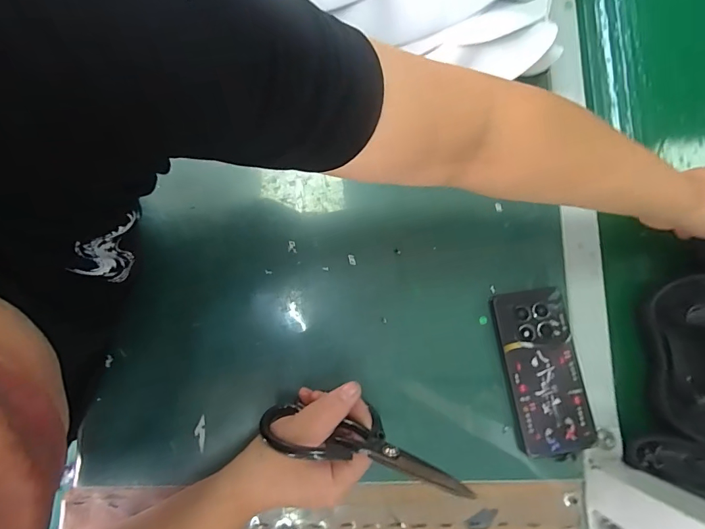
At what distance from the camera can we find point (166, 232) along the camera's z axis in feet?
1.38

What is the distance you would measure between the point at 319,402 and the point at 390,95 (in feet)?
0.77

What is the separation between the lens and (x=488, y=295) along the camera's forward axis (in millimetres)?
434

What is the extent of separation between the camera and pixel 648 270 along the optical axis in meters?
0.51

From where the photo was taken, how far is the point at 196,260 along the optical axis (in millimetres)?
422

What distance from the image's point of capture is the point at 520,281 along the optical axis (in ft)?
1.45

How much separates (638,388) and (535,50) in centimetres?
39.2

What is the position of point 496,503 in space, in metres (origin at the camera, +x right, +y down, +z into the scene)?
(0.143, 0.237, 0.398)

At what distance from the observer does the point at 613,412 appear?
0.41 metres

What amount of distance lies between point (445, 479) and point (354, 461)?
0.269ft

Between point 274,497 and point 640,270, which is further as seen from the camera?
point 640,270

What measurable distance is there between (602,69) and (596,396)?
15.39 inches

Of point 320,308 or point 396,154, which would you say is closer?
point 396,154

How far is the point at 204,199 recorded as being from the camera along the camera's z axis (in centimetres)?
42.9

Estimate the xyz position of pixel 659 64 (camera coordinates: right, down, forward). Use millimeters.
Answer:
(575, -373, 748)

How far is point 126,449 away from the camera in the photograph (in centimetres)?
37.7

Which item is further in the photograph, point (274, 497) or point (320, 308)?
point (320, 308)

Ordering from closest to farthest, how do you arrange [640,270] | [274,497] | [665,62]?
[274,497] < [640,270] < [665,62]

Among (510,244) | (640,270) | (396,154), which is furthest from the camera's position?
(640,270)

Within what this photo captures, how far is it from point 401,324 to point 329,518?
0.654 ft

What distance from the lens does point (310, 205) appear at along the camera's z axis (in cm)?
44.0

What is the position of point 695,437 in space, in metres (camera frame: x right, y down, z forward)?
(0.329, 0.166, 0.384)

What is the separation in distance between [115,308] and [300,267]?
0.19 m
